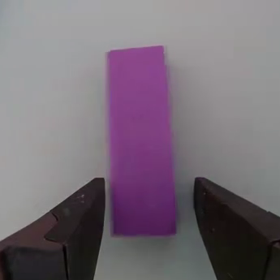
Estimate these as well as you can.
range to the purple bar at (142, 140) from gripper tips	2.5 centimetres
